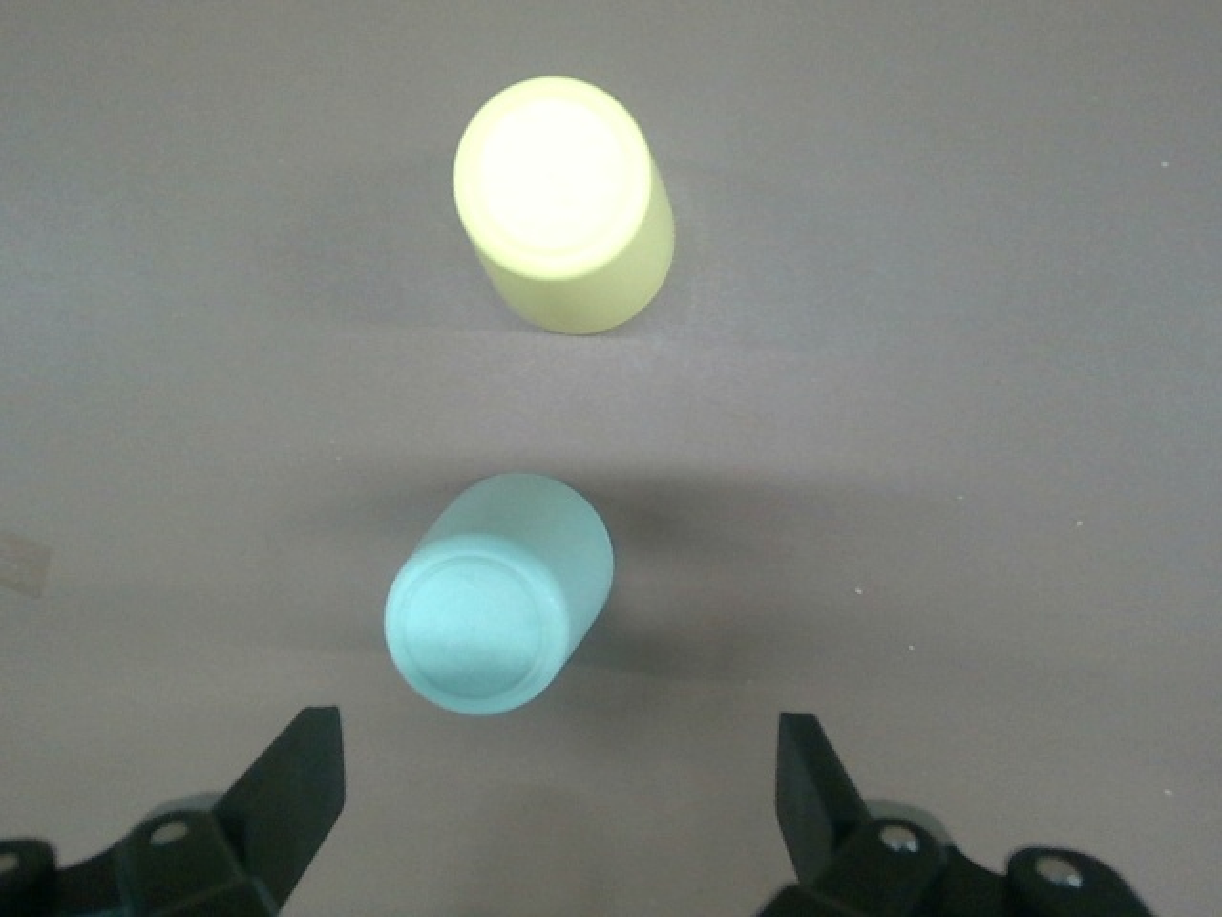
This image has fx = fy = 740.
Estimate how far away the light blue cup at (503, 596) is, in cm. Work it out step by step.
Actual span: about 5.7 cm
Edge pixels: (423, 541), (576, 646)
Span in the image = sqrt((576 - 423)^2 + (646 - 541)^2) = 186 px
Distance = focal length * actual span / span in the image = 740 * 5.7 / 186 = 22.7 cm
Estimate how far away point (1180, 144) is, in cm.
27.7
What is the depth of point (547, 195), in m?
0.21
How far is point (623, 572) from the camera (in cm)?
30.2
